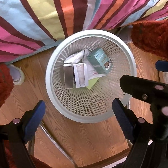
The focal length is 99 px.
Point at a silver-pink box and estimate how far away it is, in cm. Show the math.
Pixel: (68, 78)
Edges: (68, 64), (70, 88)
Size in pixels = √((70 − 68)² + (88 − 64)²) = 24 px
Physical size ≈ 8.8 cm
Distance from the camera = focal length × physical size ÷ size in pixels = 99 × 8.8 ÷ 24 = 36.3 cm
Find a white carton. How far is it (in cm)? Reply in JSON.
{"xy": [81, 76], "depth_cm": 35.3}
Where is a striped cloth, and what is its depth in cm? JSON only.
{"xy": [30, 11], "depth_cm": 9.9}
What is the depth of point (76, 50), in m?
0.378
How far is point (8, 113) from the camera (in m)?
0.443
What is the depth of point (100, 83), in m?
0.426
